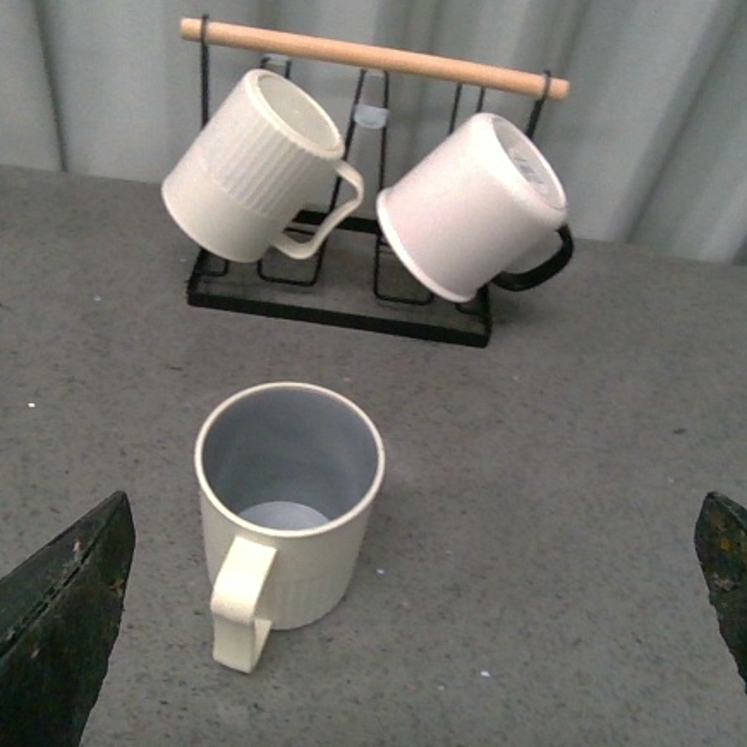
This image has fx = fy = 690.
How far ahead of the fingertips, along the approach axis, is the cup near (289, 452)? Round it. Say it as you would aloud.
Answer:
twenty-one centimetres
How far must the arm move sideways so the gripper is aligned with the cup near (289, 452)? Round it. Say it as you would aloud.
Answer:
four centimetres left
